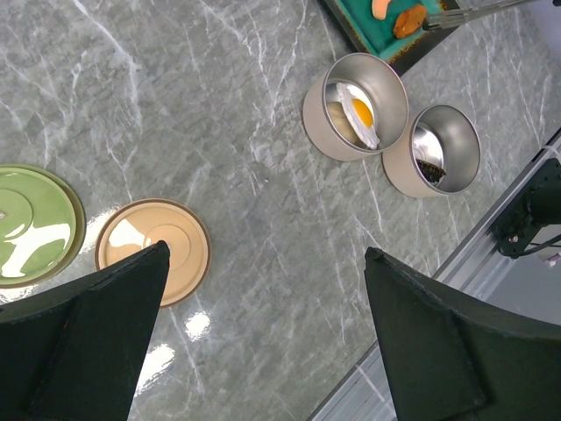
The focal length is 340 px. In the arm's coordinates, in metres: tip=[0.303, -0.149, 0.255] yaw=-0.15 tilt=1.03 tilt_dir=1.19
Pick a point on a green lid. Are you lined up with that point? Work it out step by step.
Green lid: pixel (38, 215)
Where the gripper would land if lowered vertically: (199, 250)
Offset right in the picture ≈ -0.148 m
Offset up in the picture ≈ 0.031 m
Picture right, in the arm's axes = (cos(yaw), sin(yaw)) = (cos(-0.15), sin(-0.15)) = (0.989, -0.149)
Picture up, in the arm's axes = (-sin(yaw), cos(yaw)) = (0.149, 0.989)
Move = offset right × picture right + offset up × picture up = -0.148 × (0.989, -0.149) + 0.031 × (0.149, 0.989) = (-0.142, 0.053) m
Goal = tip + move = (0.303, -0.149) + (-0.142, 0.053) = (0.161, -0.096) m
Length of the move = √((-0.142)² + 0.053²) = 0.152 m
Lined up (within 0.02 m)? 0.152 ≥ 0.02, so no
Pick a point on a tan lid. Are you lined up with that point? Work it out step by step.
Tan lid: pixel (149, 221)
Where the gripper would land if lowered vertically: (199, 250)
Offset right in the picture ≈ -0.051 m
Offset up in the picture ≈ 0.029 m
Picture right, in the arm's axes = (cos(yaw), sin(yaw)) = (cos(-0.15), sin(-0.15)) = (0.989, -0.149)
Picture up, in the arm's axes = (-sin(yaw), cos(yaw)) = (0.149, 0.989)
Move = offset right × picture right + offset up × picture up = -0.051 × (0.989, -0.149) + 0.029 × (0.149, 0.989) = (-0.046, 0.036) m
Goal = tip + move = (0.303, -0.149) + (-0.046, 0.036) = (0.257, -0.113) m
Length of the move = √((-0.046)² + 0.036²) = 0.058 m
Lined up (within 0.02 m)? 0.058 ≥ 0.02, so no
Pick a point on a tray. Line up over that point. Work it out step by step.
Tray: pixel (371, 34)
Where the gripper would land if lowered vertically: (199, 250)
Offset right in the picture ≈ 0.218 m
Offset up in the picture ≈ 0.291 m
Picture right, in the arm's axes = (cos(yaw), sin(yaw)) = (cos(-0.15), sin(-0.15)) = (0.989, -0.149)
Picture up, in the arm's axes = (-sin(yaw), cos(yaw)) = (0.149, 0.989)
Move = offset right × picture right + offset up × picture up = 0.218 × (0.989, -0.149) + 0.291 × (0.149, 0.989) = (0.259, 0.255) m
Goal = tip + move = (0.303, -0.149) + (0.259, 0.255) = (0.562, 0.106) m
Length of the move = √(0.259² + 0.255²) = 0.363 m
Lined up before the move (within 0.02 m)? 0.363 ≥ 0.02, so no
